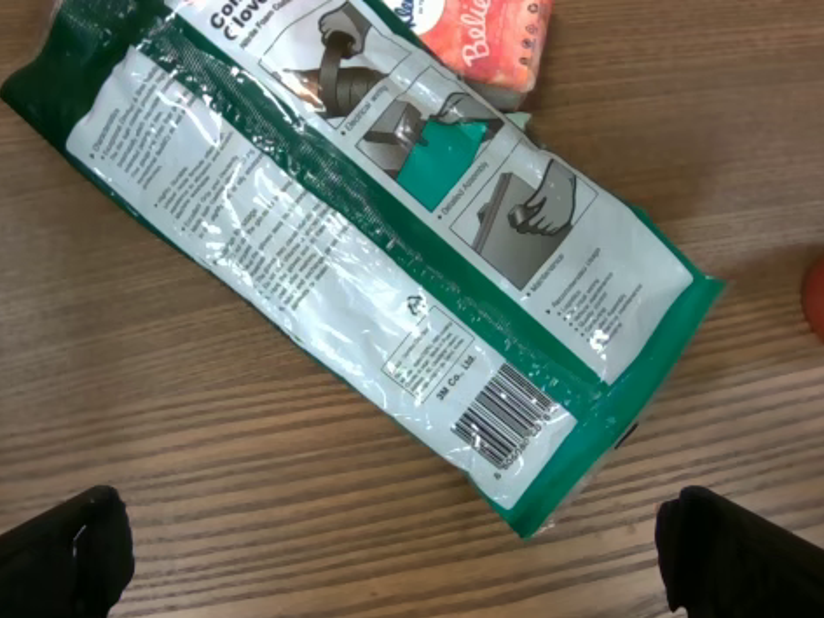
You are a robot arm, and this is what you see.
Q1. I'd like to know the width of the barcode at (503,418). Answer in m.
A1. approx. 0.035 m

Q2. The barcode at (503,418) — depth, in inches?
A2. approx. 9.1 in

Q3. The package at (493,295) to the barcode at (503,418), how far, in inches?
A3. approx. 2.0 in

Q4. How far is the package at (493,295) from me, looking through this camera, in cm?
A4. approx. 22.5 cm

